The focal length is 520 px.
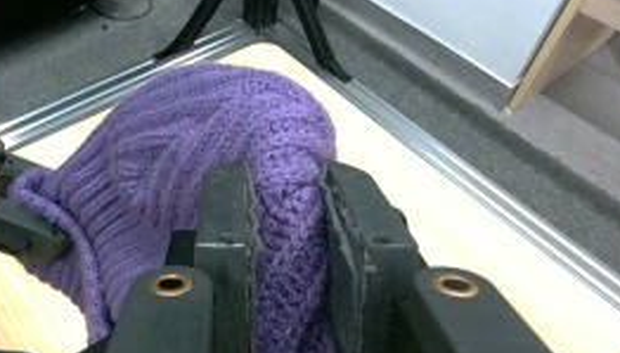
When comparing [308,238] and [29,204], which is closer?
[308,238]

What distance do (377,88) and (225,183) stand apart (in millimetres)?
1440

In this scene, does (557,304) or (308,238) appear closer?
(308,238)

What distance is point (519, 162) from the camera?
137.8 centimetres

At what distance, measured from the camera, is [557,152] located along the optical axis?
1414 millimetres

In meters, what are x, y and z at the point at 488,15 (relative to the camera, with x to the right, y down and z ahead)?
(0.459, -0.420, 1.405)

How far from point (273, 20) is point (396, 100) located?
1.534 ft

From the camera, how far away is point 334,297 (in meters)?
0.091

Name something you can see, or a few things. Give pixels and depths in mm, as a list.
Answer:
- beanie (155, 164): 153 mm

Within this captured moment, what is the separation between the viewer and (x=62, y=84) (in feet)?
4.518

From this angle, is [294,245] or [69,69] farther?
[69,69]

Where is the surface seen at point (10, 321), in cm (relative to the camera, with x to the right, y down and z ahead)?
(-22.2, 10.8, 35.7)

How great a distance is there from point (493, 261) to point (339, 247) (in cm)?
40.0

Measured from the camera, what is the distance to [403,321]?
0.076 metres

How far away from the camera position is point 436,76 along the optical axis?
61.25 inches

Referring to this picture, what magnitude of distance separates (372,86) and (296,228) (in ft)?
4.732

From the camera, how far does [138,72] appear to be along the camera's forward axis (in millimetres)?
1433

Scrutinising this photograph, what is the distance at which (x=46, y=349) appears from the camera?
0.350 m
